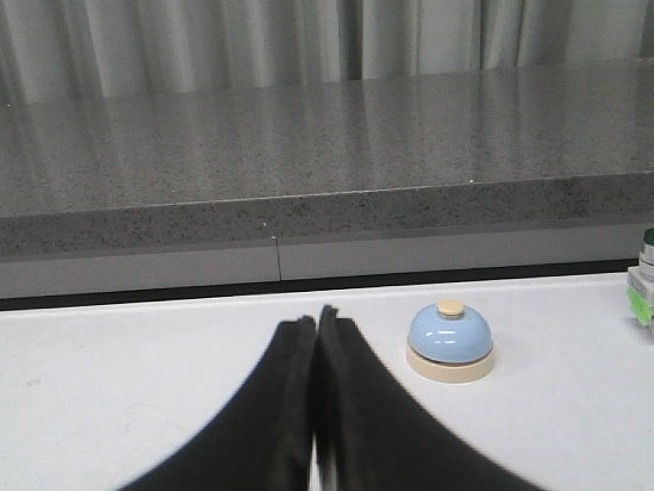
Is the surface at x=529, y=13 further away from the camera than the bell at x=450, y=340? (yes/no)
Yes.
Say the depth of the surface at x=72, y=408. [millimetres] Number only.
419
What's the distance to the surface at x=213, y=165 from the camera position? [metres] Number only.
0.623
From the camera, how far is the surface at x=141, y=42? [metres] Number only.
1.106
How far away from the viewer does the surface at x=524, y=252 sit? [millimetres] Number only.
543
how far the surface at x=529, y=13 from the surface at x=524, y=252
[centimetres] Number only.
67.7
